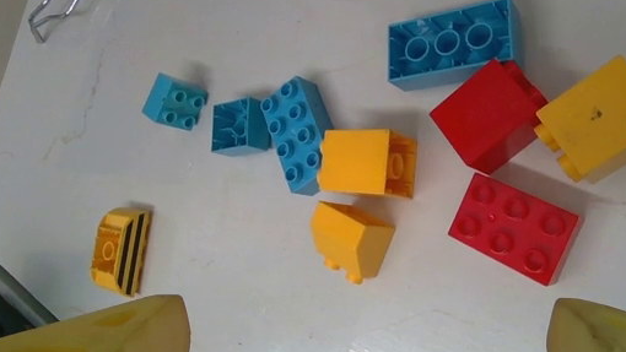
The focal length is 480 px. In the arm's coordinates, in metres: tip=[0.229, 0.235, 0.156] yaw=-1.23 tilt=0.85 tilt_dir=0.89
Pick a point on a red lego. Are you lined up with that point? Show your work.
Red lego: pixel (521, 231)
Spot straight below the gripper: (532, 287)
Gap right in the image ≈ 0.000 m
Gap up in the image ≈ 0.024 m
Image right, in the arm's axes = (cos(yaw), sin(yaw)) = (cos(-1.23), sin(-1.23)) = (0.334, -0.942)
Image up, in the arm's axes = (-sin(yaw), cos(yaw)) = (0.942, 0.334)
Move = gap right × image right + gap up × image up = 0.000 × (0.334, -0.942) + 0.024 × (0.942, 0.334) = (0.023, 0.008) m
Goal = tip + move = (0.229, 0.235) + (0.023, 0.008) = (0.252, 0.243) m
Length of the move = √(0.023² + 0.008²) = 0.024 m
Lined up (within 0.02 m)? 0.024 ≥ 0.02, so no
